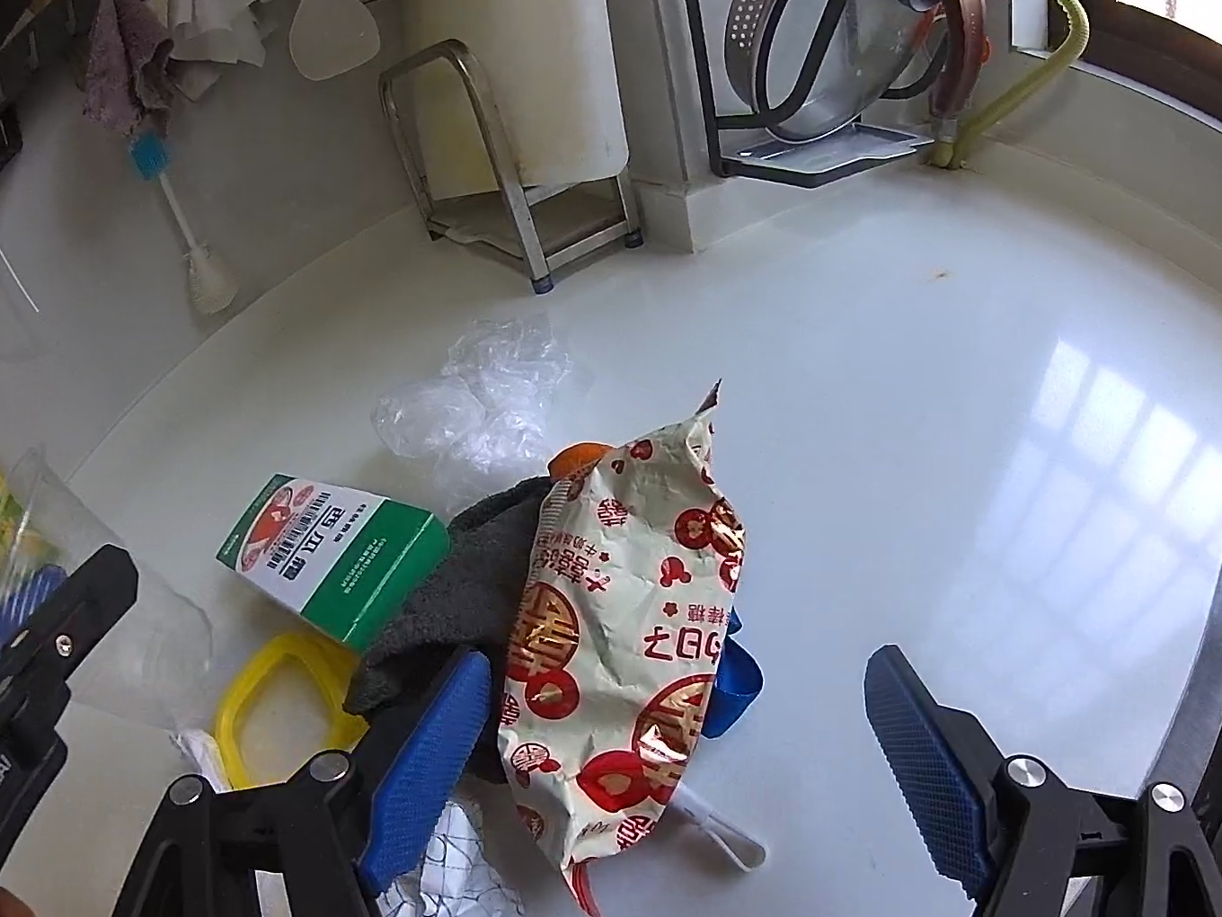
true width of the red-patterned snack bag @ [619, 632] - 4 cm
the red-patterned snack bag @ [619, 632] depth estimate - 11 cm
